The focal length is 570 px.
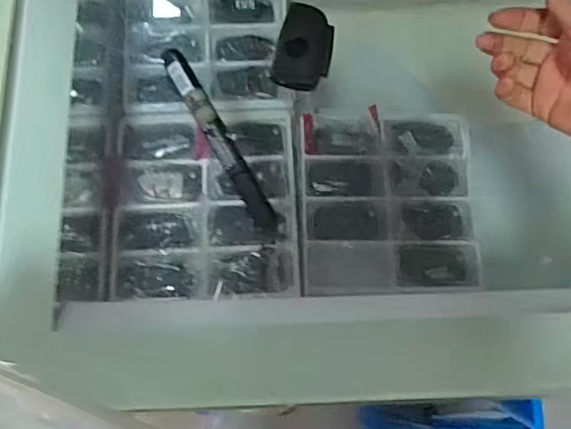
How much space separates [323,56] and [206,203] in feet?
0.653

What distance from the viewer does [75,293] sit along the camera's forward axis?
20.01 inches

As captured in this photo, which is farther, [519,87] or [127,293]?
[127,293]

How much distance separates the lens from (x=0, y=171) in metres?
0.379

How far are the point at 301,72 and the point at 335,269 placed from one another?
0.220 metres

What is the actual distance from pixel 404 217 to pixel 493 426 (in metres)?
0.610

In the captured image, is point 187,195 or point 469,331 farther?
point 187,195

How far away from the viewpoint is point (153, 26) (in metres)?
0.586

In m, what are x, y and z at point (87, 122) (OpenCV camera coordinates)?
(-0.197, -0.092, 0.555)

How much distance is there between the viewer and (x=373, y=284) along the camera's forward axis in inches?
21.53

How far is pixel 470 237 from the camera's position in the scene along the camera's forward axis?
0.570 m

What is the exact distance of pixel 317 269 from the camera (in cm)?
55.2

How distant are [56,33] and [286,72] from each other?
168 mm

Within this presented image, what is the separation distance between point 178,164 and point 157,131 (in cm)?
4.1

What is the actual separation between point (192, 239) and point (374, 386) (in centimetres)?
22.7

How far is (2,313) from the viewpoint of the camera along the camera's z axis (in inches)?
13.78

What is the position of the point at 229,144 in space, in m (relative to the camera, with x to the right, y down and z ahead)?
(-0.038, -0.047, 0.374)

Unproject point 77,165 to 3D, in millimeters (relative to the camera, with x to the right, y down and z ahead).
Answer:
(-201, -48, 538)

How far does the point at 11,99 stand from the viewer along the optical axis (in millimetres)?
392

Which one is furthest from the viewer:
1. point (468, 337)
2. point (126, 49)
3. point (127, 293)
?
point (126, 49)

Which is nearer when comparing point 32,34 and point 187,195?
point 32,34

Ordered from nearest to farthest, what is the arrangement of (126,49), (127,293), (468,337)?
(468,337), (127,293), (126,49)

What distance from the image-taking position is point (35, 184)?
14.66 inches
